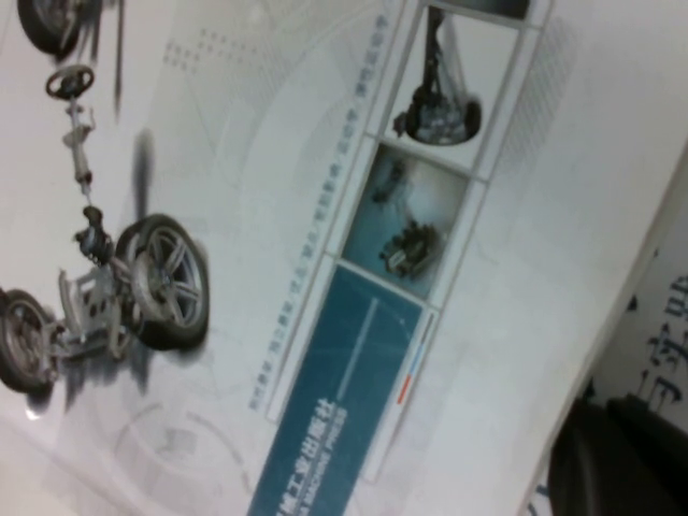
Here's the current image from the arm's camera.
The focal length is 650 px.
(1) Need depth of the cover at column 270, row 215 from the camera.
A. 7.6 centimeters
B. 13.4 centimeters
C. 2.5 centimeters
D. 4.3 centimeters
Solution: B
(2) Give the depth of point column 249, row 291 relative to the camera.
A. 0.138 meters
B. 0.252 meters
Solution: A
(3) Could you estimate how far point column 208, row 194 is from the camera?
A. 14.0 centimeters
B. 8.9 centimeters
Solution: A
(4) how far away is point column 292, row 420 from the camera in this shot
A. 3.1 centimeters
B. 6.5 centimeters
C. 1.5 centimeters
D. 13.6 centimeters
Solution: D
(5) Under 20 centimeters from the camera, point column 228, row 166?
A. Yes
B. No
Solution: A
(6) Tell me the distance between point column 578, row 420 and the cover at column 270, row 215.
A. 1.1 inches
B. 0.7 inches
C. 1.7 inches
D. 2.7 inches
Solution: D
